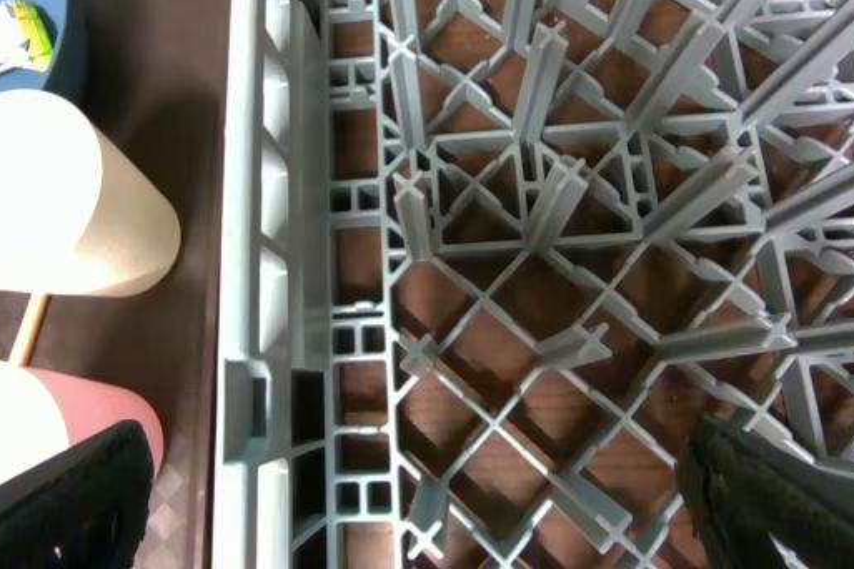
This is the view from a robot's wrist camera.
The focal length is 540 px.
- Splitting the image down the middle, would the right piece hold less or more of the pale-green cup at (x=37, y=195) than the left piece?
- Less
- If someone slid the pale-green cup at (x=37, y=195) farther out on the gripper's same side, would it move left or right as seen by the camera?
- Left
